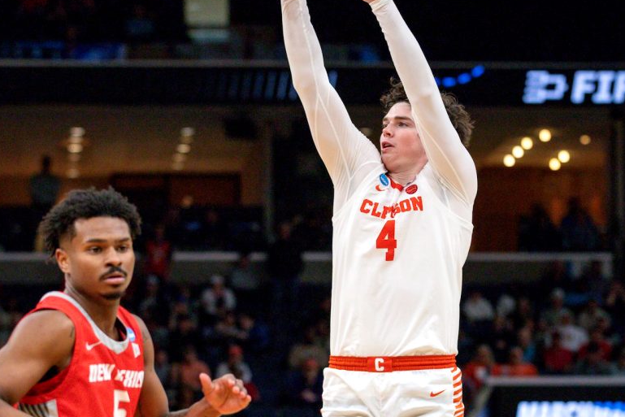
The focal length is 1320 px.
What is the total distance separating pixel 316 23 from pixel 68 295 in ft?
65.0

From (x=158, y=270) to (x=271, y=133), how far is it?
6614 mm

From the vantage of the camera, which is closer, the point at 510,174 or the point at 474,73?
the point at 474,73

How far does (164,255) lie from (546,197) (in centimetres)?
1335

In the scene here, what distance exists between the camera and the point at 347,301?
19.6 ft

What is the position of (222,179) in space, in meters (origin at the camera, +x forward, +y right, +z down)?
(34.64, -2.37, -0.77)

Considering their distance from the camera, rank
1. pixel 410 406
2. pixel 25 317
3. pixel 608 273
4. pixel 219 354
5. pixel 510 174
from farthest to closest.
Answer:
pixel 510 174 > pixel 608 273 > pixel 219 354 > pixel 410 406 > pixel 25 317

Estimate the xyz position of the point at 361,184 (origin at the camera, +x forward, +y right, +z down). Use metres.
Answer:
(6.17, 0.23, -0.11)

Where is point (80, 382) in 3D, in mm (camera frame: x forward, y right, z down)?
(4837, -859, 643)

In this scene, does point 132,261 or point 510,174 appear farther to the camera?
point 510,174

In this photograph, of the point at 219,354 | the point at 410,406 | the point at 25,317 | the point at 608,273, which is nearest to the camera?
the point at 25,317

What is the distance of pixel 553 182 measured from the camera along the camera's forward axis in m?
34.5

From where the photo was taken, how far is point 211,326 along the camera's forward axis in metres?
23.6

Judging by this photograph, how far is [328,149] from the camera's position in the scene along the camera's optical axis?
6.22m

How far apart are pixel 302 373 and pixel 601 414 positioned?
17.2ft

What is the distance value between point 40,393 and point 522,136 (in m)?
27.4

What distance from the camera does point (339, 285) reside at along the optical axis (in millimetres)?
6073

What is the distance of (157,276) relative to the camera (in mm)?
23941

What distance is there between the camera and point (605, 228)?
2974cm

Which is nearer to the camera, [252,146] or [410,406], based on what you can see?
[410,406]

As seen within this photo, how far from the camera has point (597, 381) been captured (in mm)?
22513

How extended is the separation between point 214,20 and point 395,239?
24.8 metres

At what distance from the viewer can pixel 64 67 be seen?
2366cm
